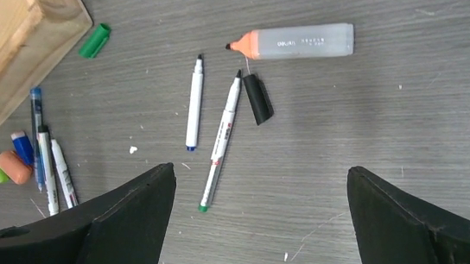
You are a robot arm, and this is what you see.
Relative to the gripper, the marker at (300, 40) is on the right.
The axial distance from the jaws to the marker at (300, 40) is 0.133 m.
